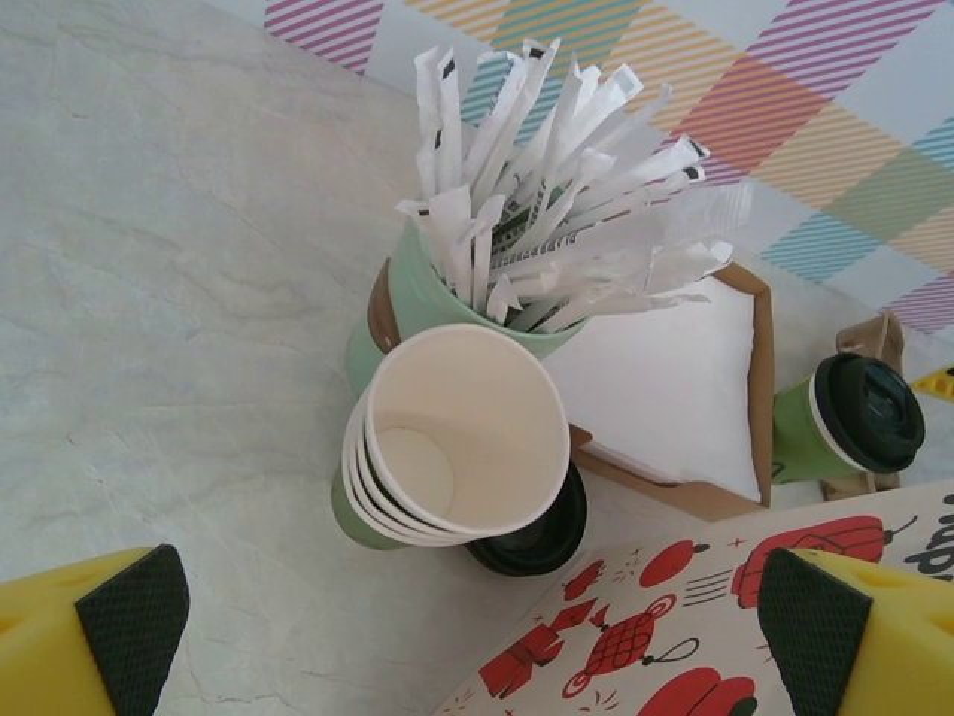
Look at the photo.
Q1. Range to the black lid seen at (869, 409)? No need to be exact. Reply in plain English.
A1. Measured from the camera, the black lid seen at (869, 409) is 39 cm away.

Q2. The black lid seen at (869, 409) sits on which side of the fingers, left or right? Reply in plain English.
A2. For alignment with the black lid seen at (869, 409), the direction of travel is right.

